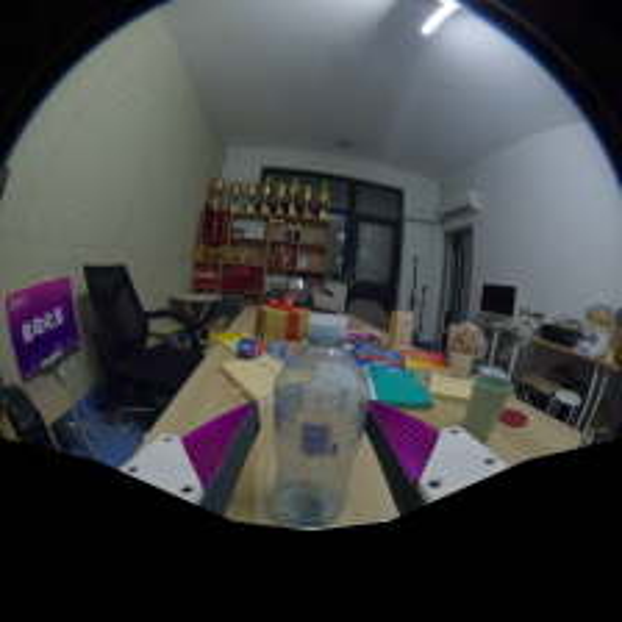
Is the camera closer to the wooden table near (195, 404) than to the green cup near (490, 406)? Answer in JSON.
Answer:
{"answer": false}
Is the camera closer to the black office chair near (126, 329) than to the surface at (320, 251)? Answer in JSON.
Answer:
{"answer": true}
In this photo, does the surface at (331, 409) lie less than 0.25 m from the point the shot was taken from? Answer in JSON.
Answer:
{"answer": true}
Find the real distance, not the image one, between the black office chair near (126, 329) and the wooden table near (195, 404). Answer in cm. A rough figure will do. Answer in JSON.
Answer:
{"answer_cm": 113}
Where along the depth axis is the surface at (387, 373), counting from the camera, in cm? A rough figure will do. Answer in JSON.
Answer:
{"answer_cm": 62}
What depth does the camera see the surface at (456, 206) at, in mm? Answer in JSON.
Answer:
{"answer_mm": 3015}
